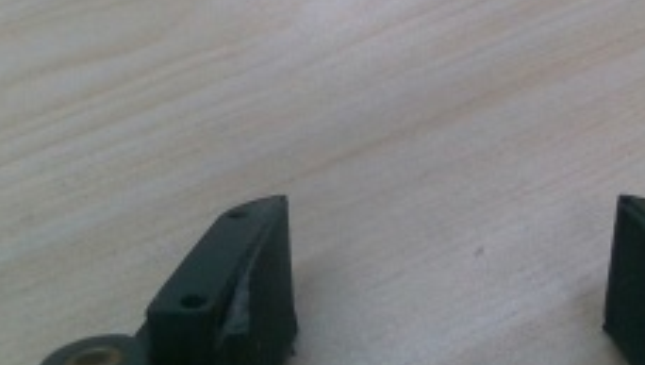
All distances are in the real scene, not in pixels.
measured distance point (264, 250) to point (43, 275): 6.0 cm.
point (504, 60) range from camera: 14.2 cm.
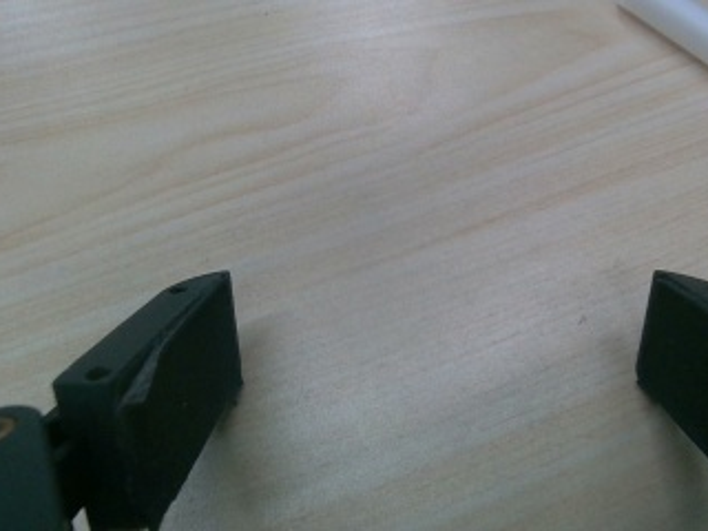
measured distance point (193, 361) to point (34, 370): 5.7 cm.
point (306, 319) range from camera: 11.1 cm.
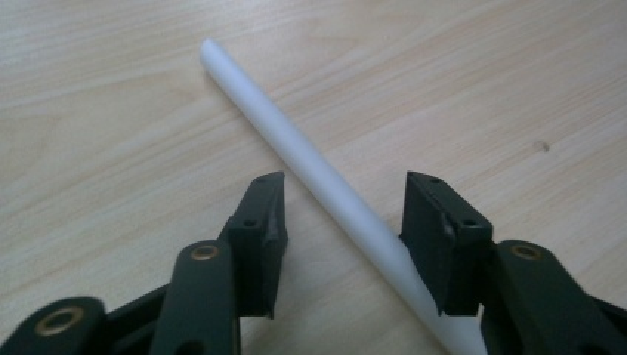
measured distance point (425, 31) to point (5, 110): 19.7 cm.
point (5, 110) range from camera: 13.4 cm.
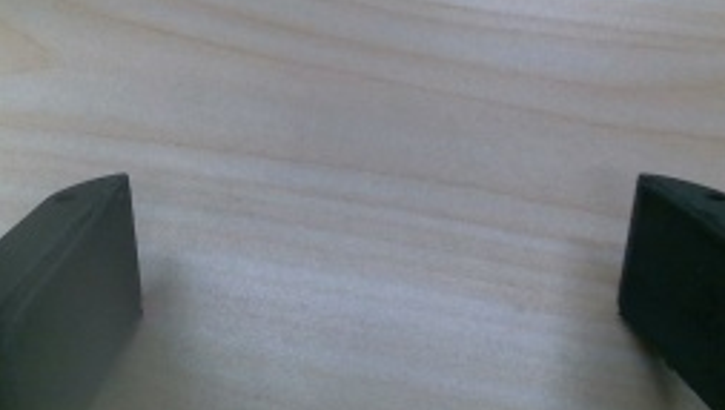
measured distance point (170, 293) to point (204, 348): 1.1 cm.
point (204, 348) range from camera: 9.9 cm.
